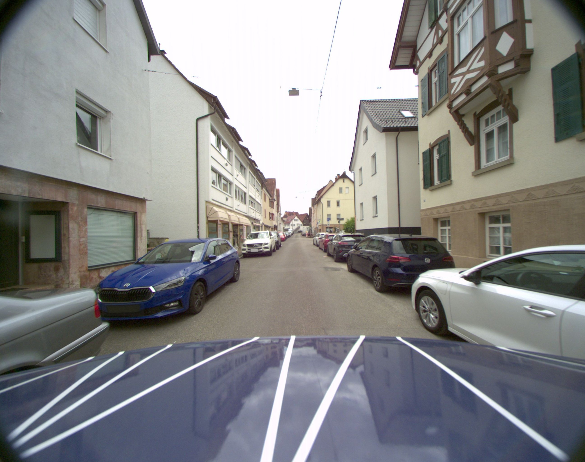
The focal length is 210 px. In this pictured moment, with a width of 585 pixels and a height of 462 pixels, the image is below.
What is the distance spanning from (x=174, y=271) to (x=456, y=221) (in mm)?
8913

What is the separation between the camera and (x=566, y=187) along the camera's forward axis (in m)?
4.30

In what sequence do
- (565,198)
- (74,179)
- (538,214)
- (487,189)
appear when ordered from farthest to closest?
(487,189)
(74,179)
(538,214)
(565,198)

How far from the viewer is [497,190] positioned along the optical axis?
227 inches

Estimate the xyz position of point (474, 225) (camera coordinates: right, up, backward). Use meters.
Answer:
(5.78, 0.26, -6.56)

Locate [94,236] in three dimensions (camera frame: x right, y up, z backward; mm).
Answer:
(-5787, -103, -5951)

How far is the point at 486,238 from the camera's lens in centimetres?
639

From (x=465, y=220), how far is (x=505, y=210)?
4.38 ft

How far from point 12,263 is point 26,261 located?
21 cm

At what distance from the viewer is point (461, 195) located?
7.08 m

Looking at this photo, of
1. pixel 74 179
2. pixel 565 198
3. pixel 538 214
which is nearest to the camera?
pixel 565 198

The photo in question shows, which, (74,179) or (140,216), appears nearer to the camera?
(74,179)

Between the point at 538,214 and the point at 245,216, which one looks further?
the point at 245,216

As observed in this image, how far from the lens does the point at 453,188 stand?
7.40 metres

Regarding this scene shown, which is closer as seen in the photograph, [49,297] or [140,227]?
[49,297]

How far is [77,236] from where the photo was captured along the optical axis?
536 centimetres

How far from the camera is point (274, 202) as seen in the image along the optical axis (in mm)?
51445

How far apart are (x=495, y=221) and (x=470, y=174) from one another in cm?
167

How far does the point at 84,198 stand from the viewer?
5.57 meters

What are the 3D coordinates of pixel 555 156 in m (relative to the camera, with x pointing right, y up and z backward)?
(5.71, 1.67, -4.48)

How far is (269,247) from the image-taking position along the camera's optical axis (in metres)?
13.3

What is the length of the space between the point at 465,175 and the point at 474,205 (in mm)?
1082

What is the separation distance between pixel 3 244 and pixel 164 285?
4652mm
